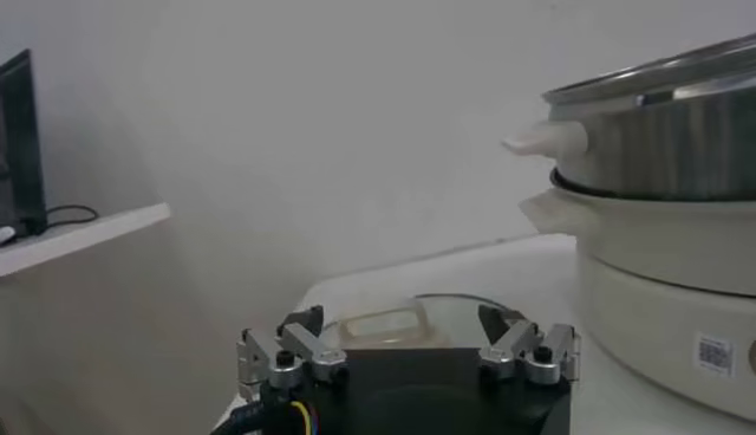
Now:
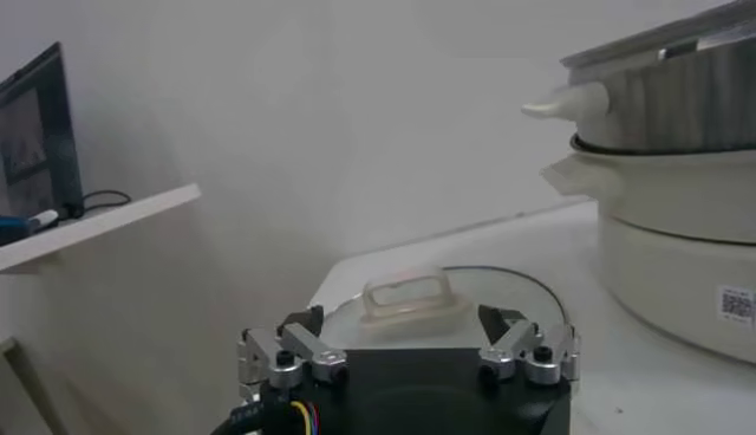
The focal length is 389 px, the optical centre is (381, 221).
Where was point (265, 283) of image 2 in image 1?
[239, 303]
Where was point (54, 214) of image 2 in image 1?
[11, 231]
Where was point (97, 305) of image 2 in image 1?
[59, 323]
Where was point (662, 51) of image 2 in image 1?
[639, 97]
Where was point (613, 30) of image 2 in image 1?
[593, 63]
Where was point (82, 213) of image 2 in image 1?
[43, 229]
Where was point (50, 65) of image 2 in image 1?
[18, 72]
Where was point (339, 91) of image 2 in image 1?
[321, 111]
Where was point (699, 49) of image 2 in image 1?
[676, 98]
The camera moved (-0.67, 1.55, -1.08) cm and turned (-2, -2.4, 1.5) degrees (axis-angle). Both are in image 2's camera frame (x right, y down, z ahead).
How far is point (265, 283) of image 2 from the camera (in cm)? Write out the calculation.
Match in image 1: (239, 303)
Lens distortion: small
Corrected for the turn = (239, 303) rotated by (2, 2.4, -1.5) degrees = (260, 291)
Disparity in y = 291 − 283 = 8 px, too small to triangulate
Depth ≈ 77.1 cm
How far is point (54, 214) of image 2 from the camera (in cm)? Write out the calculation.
Match in image 1: (11, 231)
Lens distortion: small
Corrected for the turn = (11, 231) rotated by (2, 2.4, -1.5) degrees = (41, 226)
Disparity in x = 41 − 54 = -13 px
Pixels from centre = 41 − 381 = -340 px
Depth = (focal length × move right − pixels from centre × move ahead) / disparity = (389 × (-0.67) − (-340) × (-1.08)) / (-13) = (-260.63 − 367.2) / (-13) = -627.83 / (-13) = 48.3 cm
